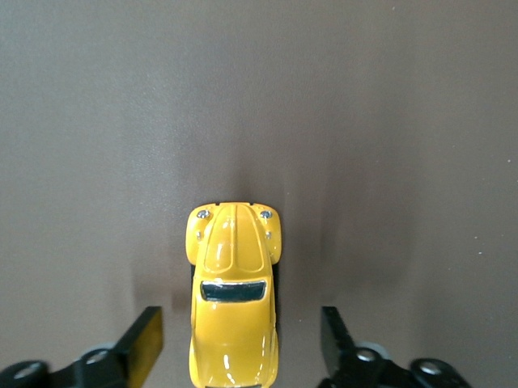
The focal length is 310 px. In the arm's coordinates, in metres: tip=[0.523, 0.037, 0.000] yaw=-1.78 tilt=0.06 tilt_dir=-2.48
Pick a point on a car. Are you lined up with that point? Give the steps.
Car: at (235, 300)
Where the gripper would land: (241, 315)
Gap right in the image ≈ -0.002 m
Gap up in the image ≈ 0.019 m
Image right, in the arm's axes = (cos(yaw), sin(yaw)) = (cos(-1.78), sin(-1.78)) = (-0.208, -0.978)
Image up, in the arm's axes = (-sin(yaw), cos(yaw)) = (0.978, -0.208)
Move = gap right × image right + gap up × image up = -0.002 × (-0.208, -0.978) + 0.019 × (0.978, -0.208) = (0.019, -0.002) m
New position = tip + move = (0.523, 0.037) + (0.019, -0.002) = (0.542, 0.035) m
Length of the move = √(0.019² + (-0.002)²) = 0.019 m
Lined up (within 0.02 m)? 0.019 < 0.02, so yes
